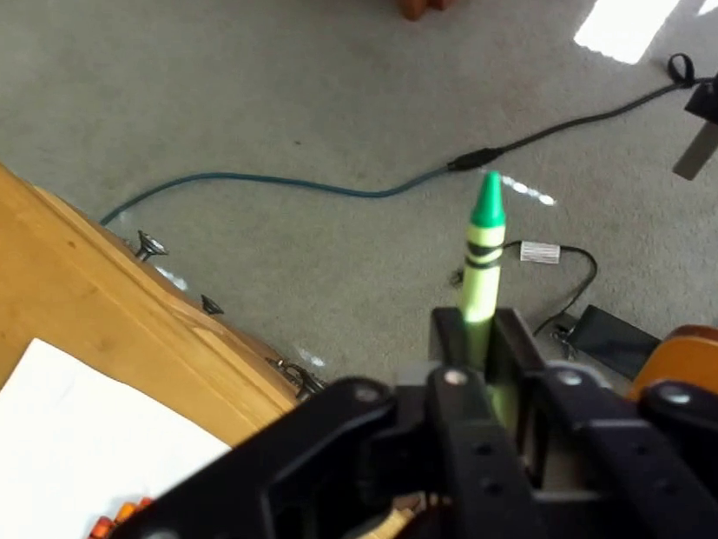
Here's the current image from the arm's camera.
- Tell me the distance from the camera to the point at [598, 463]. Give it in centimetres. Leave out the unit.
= 9.5
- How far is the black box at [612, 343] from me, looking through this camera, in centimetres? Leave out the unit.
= 96.3
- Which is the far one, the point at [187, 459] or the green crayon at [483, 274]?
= point at [187, 459]
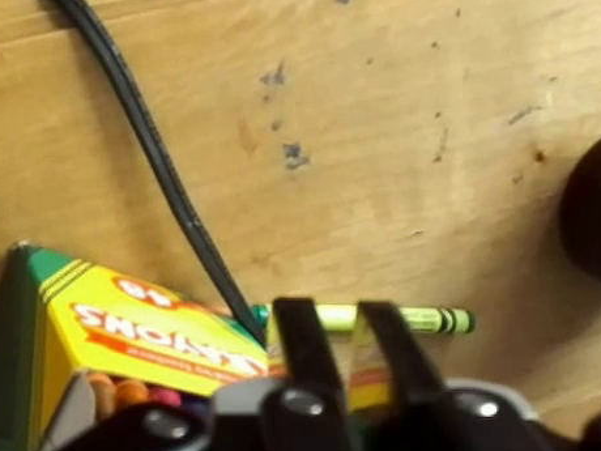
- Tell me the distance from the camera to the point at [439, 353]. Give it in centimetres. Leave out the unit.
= 35.5
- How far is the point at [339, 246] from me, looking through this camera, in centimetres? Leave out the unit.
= 32.2
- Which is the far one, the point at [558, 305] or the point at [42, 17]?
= point at [558, 305]
